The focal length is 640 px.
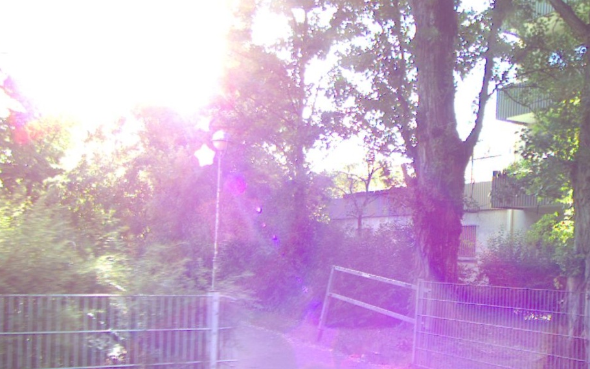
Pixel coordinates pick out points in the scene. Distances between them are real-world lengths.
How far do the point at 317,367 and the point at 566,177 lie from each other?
12.8ft

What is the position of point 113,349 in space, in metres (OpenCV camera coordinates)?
(-1.21, 1.05, 4.14)

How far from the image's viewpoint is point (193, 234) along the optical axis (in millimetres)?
18837

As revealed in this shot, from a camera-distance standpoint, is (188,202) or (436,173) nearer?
(436,173)

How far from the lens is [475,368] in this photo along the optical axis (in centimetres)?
732

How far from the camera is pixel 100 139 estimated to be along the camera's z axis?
30869 mm

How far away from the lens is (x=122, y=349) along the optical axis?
4190mm

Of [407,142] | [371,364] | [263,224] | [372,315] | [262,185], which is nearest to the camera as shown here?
[371,364]

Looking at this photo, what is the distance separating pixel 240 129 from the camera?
17776 mm

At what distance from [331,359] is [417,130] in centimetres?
449

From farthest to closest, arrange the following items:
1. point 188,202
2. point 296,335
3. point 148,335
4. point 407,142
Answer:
point 188,202, point 407,142, point 296,335, point 148,335

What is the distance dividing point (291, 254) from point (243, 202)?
13.1 ft

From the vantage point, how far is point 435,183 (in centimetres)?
1077

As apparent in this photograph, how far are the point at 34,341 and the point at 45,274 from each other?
587mm

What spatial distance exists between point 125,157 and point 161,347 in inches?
1004

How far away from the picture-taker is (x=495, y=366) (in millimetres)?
7590

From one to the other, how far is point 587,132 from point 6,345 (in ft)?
22.4

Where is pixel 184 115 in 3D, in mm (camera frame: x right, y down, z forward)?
(-2951, -1725, 17295)

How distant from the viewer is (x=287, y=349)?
8.54 metres

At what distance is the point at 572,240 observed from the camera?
798 cm

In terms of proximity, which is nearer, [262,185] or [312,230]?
[312,230]

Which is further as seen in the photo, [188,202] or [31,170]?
[31,170]

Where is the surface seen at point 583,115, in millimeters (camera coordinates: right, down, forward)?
(3481, -789, 7881)
